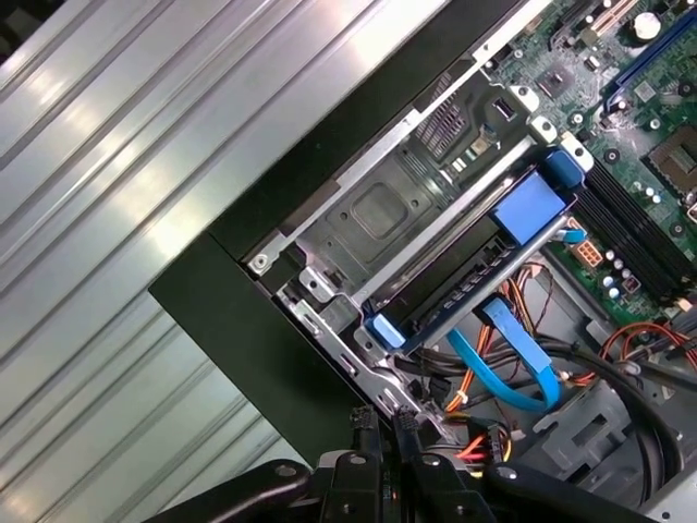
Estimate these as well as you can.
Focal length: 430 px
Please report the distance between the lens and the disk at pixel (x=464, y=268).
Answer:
It's about 19 cm away.
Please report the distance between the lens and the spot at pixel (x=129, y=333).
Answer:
It's about 35 cm away.
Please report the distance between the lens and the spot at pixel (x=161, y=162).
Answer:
It's about 35 cm away.
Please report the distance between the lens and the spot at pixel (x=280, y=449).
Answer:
It's about 35 cm away.
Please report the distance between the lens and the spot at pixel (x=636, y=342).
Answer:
It's about 33 cm away.
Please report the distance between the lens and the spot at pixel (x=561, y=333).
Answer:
It's about 34 cm away.
